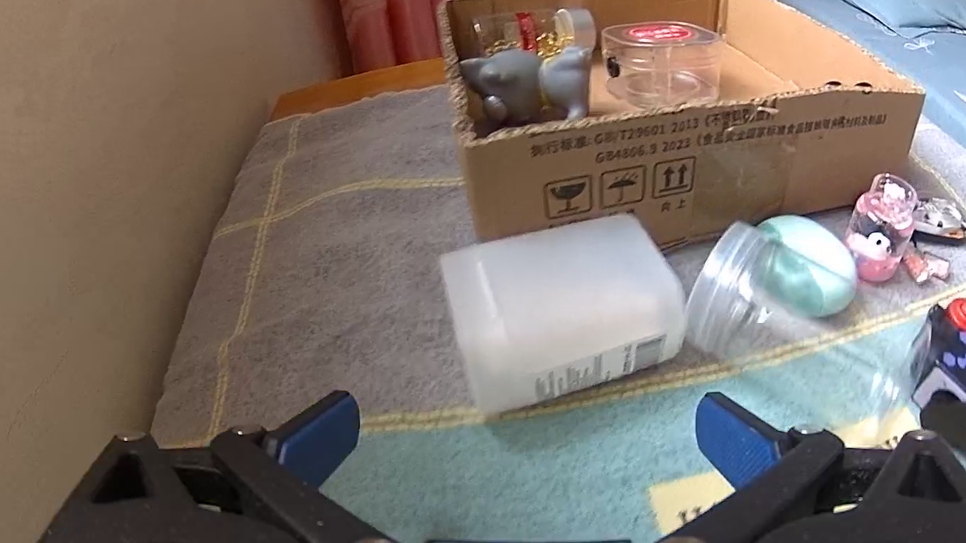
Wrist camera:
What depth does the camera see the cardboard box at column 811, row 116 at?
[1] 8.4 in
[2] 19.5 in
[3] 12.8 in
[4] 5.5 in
1
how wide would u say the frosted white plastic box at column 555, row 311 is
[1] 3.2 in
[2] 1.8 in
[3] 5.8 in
1
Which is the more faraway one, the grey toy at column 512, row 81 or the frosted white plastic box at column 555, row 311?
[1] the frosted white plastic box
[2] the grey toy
2
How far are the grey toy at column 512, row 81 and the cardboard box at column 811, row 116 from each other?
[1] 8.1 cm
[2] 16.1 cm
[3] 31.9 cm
2
